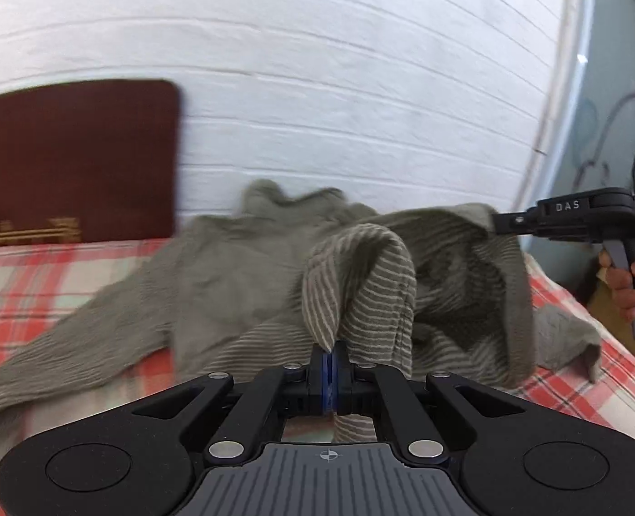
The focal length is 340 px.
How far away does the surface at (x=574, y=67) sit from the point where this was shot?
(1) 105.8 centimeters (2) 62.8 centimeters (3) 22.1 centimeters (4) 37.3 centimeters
2

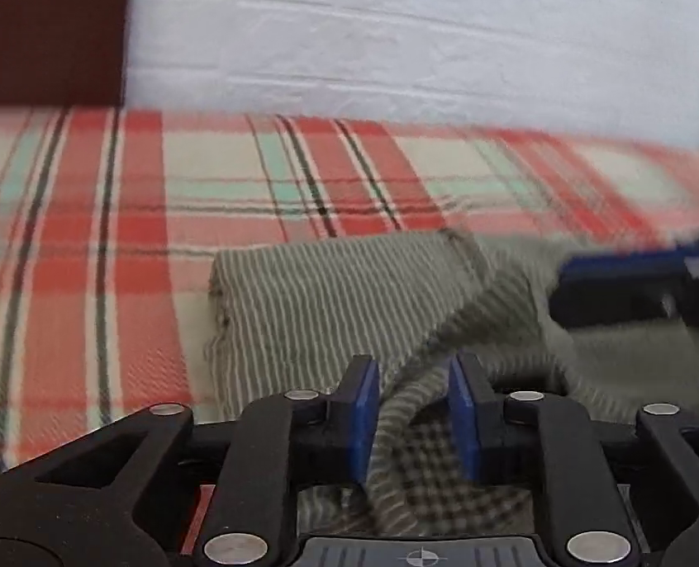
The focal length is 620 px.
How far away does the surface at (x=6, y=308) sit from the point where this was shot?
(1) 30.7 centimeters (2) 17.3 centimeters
1

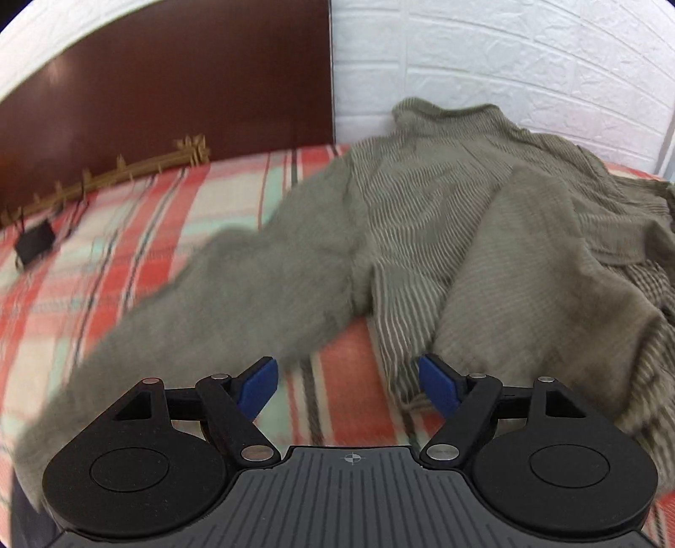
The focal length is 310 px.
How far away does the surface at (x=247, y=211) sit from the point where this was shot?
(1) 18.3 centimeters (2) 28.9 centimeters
2

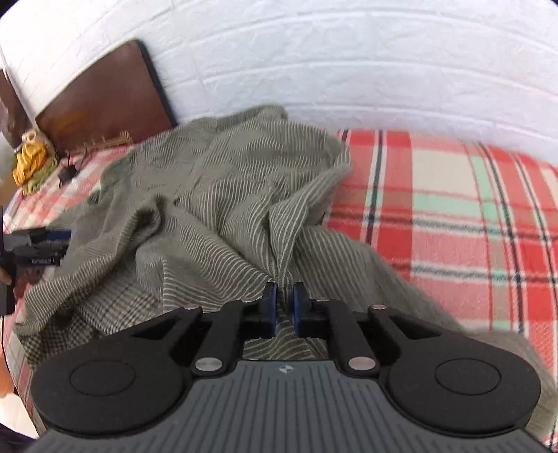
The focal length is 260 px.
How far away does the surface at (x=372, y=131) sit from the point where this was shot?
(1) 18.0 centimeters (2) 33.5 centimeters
2

